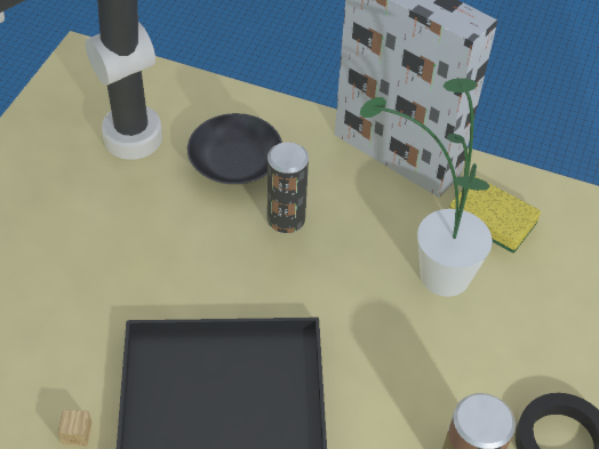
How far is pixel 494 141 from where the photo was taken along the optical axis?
2.554m

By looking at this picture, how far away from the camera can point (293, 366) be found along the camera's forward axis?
1.243 meters

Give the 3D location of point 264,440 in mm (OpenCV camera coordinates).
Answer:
(-41, 255, 1180)

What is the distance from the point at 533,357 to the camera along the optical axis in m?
1.266

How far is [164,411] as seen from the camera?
1.199m

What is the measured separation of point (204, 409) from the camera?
120.2cm

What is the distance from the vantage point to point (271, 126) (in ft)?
4.801

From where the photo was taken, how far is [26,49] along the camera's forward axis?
2.719m

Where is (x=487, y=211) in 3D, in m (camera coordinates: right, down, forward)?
(0.257, -0.017, 1.374)

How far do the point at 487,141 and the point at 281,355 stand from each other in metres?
1.443

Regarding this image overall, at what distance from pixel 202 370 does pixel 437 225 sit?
0.349 metres

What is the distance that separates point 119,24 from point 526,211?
1.961ft

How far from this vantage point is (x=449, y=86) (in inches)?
42.82

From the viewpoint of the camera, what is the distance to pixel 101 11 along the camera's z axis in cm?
125.0

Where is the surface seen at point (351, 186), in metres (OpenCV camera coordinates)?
(0.074, -0.054, 1.432)
